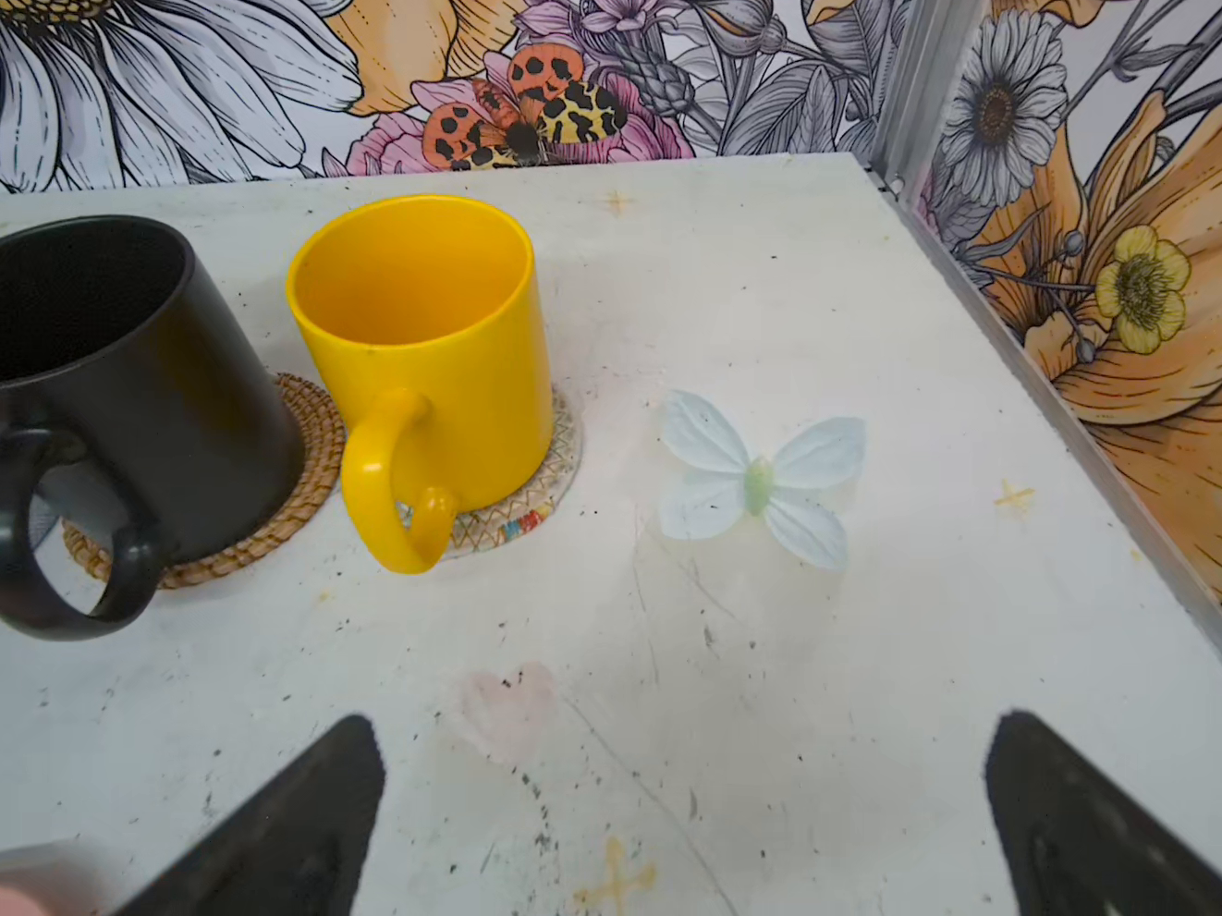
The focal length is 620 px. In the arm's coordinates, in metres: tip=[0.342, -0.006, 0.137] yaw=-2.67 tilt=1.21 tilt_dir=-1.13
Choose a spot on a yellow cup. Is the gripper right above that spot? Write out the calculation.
Yellow cup: at (431, 344)
Where the gripper would land: (653, 881)
Gap right in the picture ≈ -0.074 m
Gap up in the picture ≈ 0.114 m
Picture right, in the arm's axes = (cos(yaw), sin(yaw)) = (cos(-2.67), sin(-2.67)) = (-0.891, -0.454)
Picture up, in the arm's axes = (-sin(yaw), cos(yaw)) = (0.454, -0.891)
Move = gap right * picture right + gap up * picture up = -0.074 * (-0.891, -0.454) + 0.114 * (0.454, -0.891) = (0.118, -0.068) m
New position = tip + move = (0.342, -0.006) + (0.118, -0.068) = (0.460, -0.074) m
Distance to move = sqrt(0.118^2 + (-0.068)^2) = 0.136 m
Lined up (within 0.02 m)? 0.136 >= 0.02, so no
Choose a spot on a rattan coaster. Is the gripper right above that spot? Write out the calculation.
Rattan coaster: at (319, 453)
Where the gripper would land: (653, 881)
Gap right in the picture ≈ -0.156 m
Gap up in the picture ≈ 0.149 m
Picture right, in the arm's axes = (cos(yaw), sin(yaw)) = (cos(-2.67), sin(-2.67)) = (-0.891, -0.454)
Picture up, in the arm's axes = (-sin(yaw), cos(yaw)) = (0.454, -0.891)
Move = gap right * picture right + gap up * picture up = -0.156 * (-0.891, -0.454) + 0.149 * (0.454, -0.891) = (0.207, -0.062) m
New position = tip + move = (0.342, -0.006) + (0.207, -0.062) = (0.549, -0.068) m
Distance to move = sqrt(0.207^2 + (-0.062)^2) = 0.216 m
Lined up (within 0.02 m)? 0.216 >= 0.02, so no
